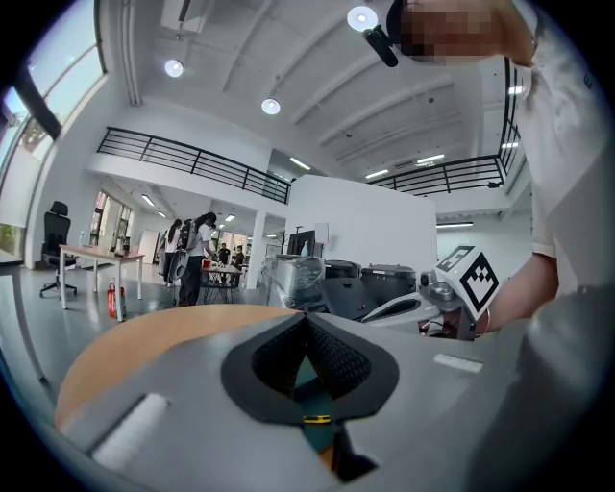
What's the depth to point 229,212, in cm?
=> 484.4
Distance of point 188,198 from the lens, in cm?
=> 337.1
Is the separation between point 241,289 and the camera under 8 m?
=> Yep
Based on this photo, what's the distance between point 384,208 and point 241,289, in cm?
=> 433.0
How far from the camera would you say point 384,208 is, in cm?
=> 220.0
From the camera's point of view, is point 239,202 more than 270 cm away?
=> Yep
